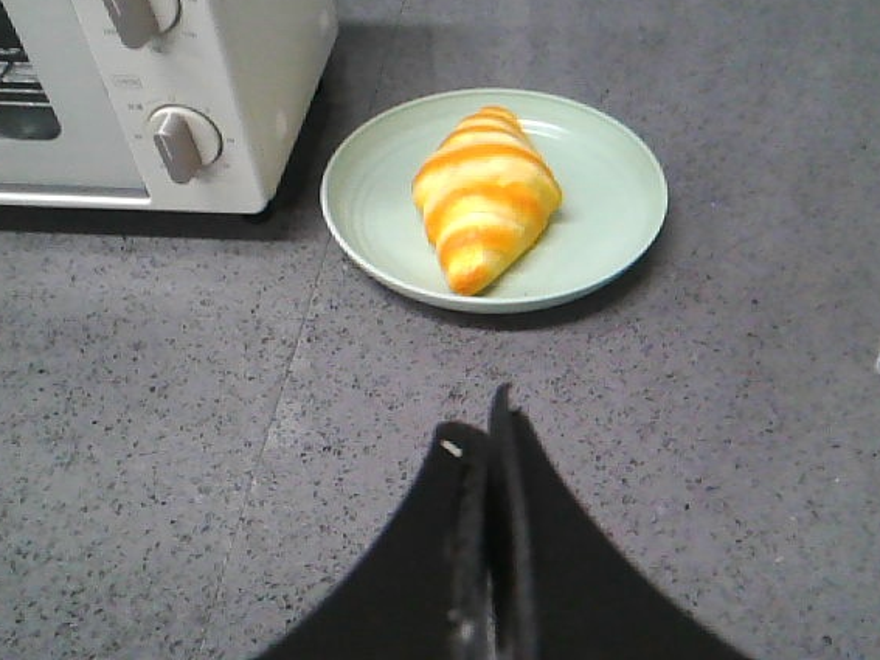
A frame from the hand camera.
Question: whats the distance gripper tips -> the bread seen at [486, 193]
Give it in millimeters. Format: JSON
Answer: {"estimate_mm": 294}

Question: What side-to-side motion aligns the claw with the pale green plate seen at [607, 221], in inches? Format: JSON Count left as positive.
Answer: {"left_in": -2.9}

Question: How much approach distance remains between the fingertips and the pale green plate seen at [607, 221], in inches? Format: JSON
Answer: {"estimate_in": 12.8}

